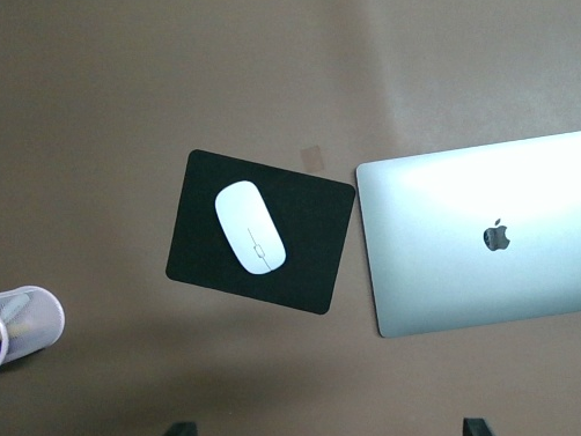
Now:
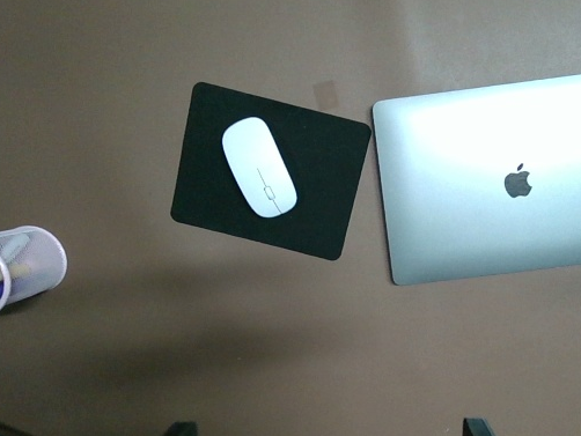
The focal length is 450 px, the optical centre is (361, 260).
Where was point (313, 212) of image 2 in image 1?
[301, 268]
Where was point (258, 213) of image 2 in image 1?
[249, 270]
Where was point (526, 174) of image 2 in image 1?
[503, 228]
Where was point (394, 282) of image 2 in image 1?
[381, 335]
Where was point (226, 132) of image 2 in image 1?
[219, 195]
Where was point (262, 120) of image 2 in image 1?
[252, 184]
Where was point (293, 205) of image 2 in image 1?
[282, 262]
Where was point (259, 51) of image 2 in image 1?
[250, 120]
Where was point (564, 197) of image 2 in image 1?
[541, 249]
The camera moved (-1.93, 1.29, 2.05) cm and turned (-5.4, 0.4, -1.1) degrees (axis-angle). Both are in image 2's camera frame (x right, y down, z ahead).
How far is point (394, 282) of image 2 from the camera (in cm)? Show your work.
Match in image 1: (381, 335)
Lens distortion: small
With the camera's turn undone = (381, 335) rotated by (5.4, -0.4, 1.1) degrees = (377, 292)
Parallax in x = 377 − 394 = -17 px
Pixels from centre = 377 − 361 = 16 px
Depth = (focal length × move right − pixels from centre × move ahead) / parallax = (450 × (-1.93) − 16 × 2.05) / (-17) = (-868.5 − 32.8) / (-17) = -901.3 / (-17) = 53.0 cm
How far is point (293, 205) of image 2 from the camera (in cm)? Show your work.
Match in image 1: (282, 262)
Lens distortion: small
With the camera's turn undone = (282, 262) rotated by (5.4, -0.4, 1.1) degrees = (279, 218)
Parallax in x = 279 − 293 = -14 px
Pixels from centre = 279 − 361 = -82 px
Depth = (focal length × move right − pixels from centre × move ahead) / parallax = (450 × (-1.93) − (-82) × 2.05) / (-14) = (-868.5 − (-168.1)) / (-14) = -700.4 / (-14) = 50.0 cm
